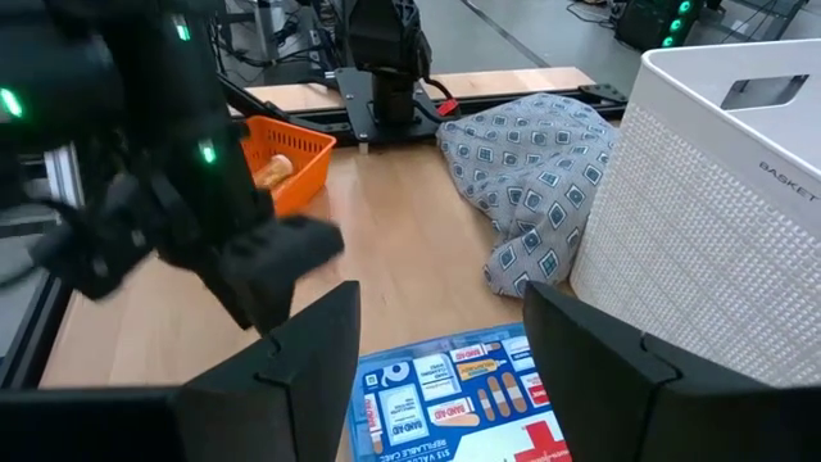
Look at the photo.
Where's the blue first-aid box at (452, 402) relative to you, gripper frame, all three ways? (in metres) right 0.018; down 0.150; forward 0.124
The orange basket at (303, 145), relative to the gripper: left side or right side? left
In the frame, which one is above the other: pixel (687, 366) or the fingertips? the fingertips
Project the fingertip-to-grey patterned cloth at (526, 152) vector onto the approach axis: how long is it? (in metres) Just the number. 0.375
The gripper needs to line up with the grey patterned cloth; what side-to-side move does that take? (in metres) right 0.122
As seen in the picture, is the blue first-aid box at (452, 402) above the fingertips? no
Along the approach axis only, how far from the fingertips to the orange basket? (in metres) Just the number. 0.393
